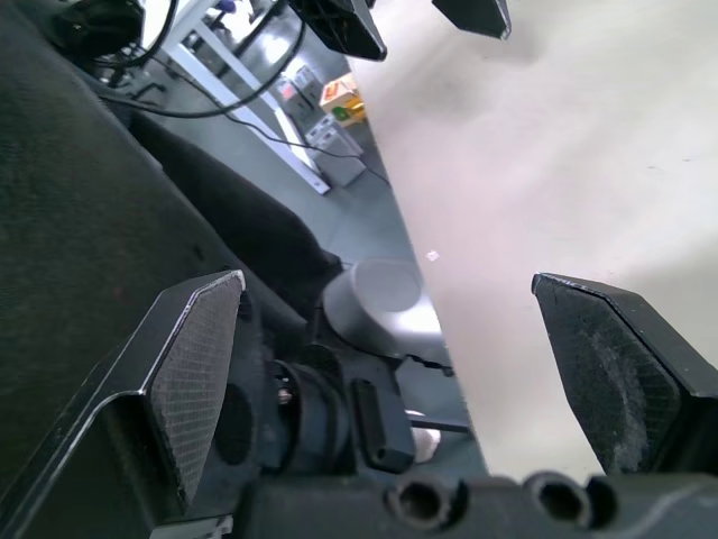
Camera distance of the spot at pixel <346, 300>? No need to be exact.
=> Roughly 386 mm
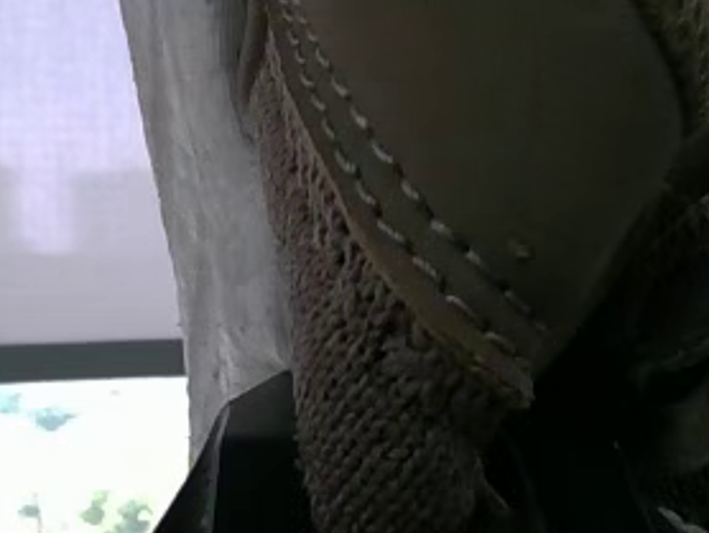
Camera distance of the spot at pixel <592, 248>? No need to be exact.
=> Roughly 62 mm
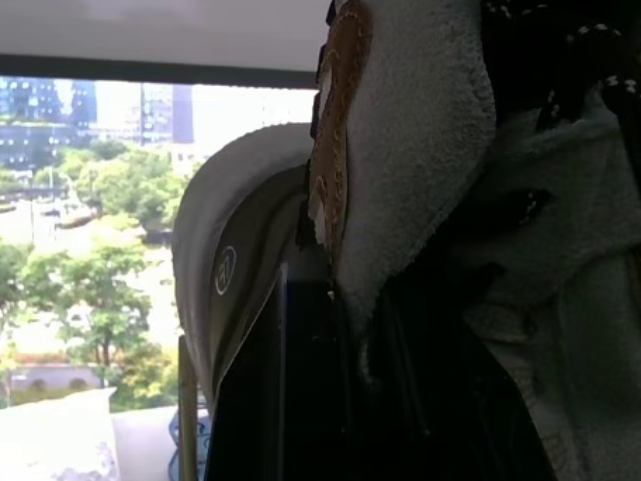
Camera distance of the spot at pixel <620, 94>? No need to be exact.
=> Roughly 67 mm
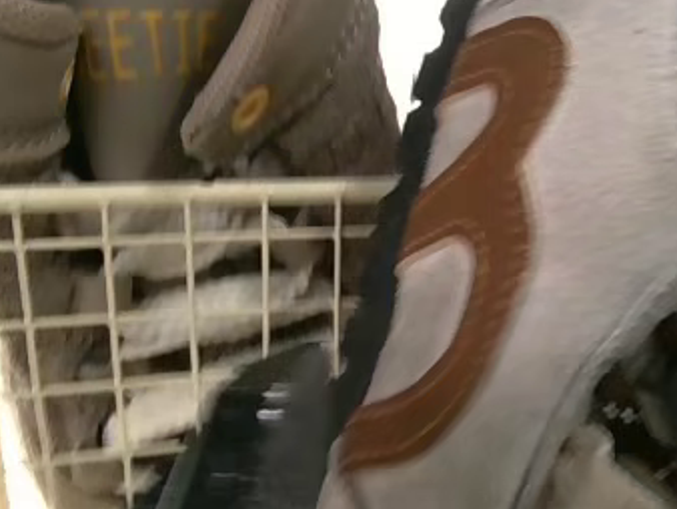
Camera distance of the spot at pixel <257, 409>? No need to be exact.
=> Roughly 78 mm
